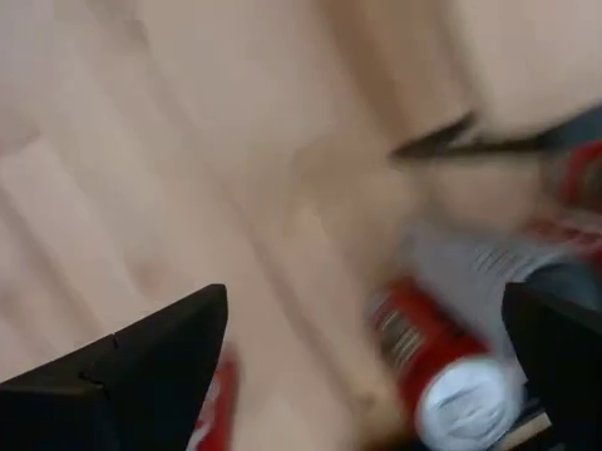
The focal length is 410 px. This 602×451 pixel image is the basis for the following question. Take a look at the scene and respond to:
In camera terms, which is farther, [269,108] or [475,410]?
[269,108]

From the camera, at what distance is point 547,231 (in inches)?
11.22

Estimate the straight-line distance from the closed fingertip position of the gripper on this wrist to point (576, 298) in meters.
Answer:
0.110

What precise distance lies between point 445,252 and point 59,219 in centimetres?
25.9

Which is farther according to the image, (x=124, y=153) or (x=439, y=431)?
(x=124, y=153)

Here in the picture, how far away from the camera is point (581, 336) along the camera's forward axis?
0.073 m

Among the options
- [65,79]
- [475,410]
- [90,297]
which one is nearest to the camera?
[475,410]

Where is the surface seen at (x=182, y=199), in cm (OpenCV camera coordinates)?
(-8.3, -1.8, 29.7)

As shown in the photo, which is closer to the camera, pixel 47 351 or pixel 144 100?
pixel 144 100

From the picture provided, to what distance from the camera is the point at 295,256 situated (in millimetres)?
308

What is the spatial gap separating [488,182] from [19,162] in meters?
0.335

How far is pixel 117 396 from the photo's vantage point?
0.063 m

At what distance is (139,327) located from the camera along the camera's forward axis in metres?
0.080

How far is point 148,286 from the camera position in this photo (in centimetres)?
30.4

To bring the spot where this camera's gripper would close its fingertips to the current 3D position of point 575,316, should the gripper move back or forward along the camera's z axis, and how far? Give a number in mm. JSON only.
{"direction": "back", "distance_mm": 31}

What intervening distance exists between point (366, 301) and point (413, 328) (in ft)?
0.258

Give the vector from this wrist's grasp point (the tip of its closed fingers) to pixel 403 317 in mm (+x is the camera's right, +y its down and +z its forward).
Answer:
(47, 40, 148)

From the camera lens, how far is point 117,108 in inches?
11.21

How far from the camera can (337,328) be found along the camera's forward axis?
31.8cm

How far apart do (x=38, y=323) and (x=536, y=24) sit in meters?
0.426

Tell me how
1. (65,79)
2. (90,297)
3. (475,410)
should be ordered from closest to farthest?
(475,410) < (65,79) < (90,297)

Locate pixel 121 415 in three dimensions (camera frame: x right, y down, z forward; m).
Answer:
(-0.027, 0.029, 0.064)

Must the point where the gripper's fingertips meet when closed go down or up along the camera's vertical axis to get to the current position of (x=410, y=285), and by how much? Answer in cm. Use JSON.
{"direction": "down", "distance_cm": 2.4}

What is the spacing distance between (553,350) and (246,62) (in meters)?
0.262

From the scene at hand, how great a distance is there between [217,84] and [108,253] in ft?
0.466

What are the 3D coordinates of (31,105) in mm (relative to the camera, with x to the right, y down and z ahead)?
(-176, -79, 282)

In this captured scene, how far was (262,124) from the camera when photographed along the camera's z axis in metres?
0.292
